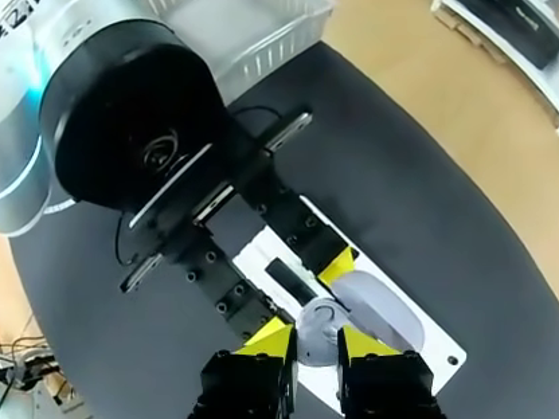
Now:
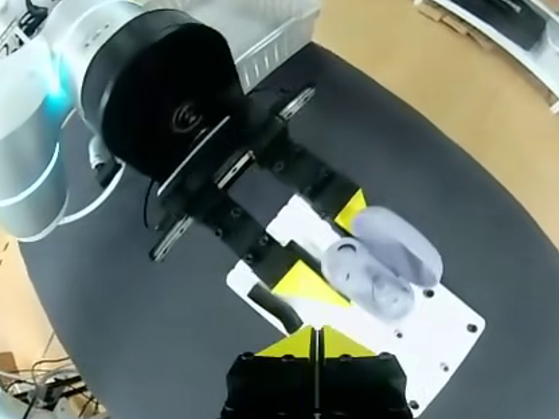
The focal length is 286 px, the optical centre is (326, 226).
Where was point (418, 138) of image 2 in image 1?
[420, 158]
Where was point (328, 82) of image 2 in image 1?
[334, 87]
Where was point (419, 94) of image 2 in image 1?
[425, 102]
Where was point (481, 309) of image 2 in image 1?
[464, 341]
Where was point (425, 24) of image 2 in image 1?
[439, 31]
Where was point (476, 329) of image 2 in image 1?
[456, 362]
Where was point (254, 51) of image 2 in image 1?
[258, 48]
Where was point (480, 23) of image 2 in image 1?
[495, 36]
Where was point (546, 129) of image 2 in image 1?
[549, 151]
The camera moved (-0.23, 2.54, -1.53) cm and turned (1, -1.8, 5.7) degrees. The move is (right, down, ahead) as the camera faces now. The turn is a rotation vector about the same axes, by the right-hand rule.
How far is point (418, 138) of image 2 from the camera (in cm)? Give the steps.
Match in image 1: (420, 158)
Lens distortion: too large to triangulate
Estimated depth ≈ 37.0 cm
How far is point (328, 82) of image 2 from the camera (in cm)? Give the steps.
Match in image 1: (334, 87)
Lens distortion: too large to triangulate
Estimated depth ≈ 38.5 cm
